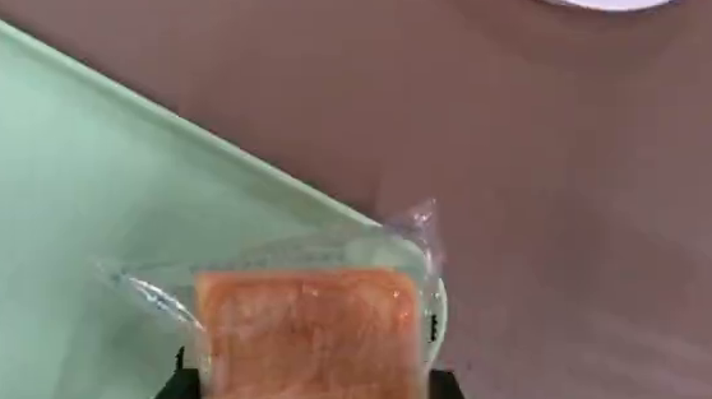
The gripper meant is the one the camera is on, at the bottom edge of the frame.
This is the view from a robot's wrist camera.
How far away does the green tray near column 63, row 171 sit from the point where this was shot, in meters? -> 0.175
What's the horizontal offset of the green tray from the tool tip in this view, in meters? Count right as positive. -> -0.092
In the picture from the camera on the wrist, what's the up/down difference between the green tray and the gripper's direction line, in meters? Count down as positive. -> -0.067
